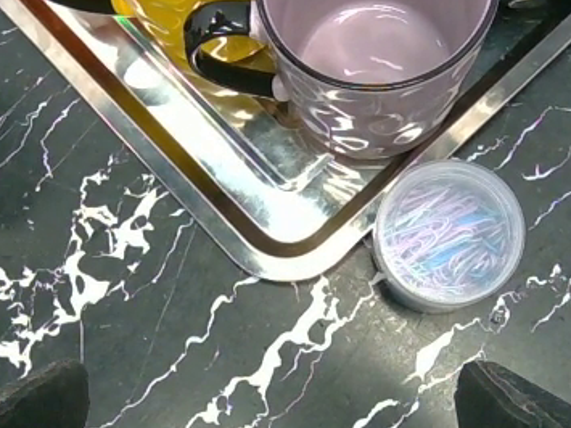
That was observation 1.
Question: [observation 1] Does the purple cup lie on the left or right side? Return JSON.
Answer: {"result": "right"}

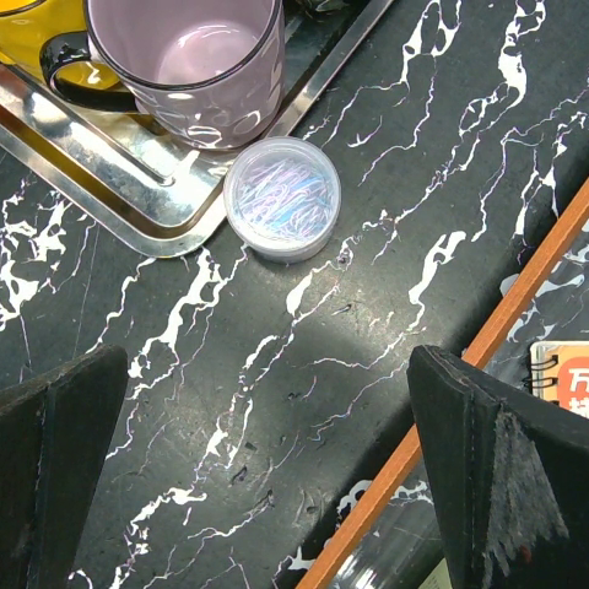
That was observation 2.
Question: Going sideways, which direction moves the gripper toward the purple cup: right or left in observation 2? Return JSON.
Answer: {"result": "left"}

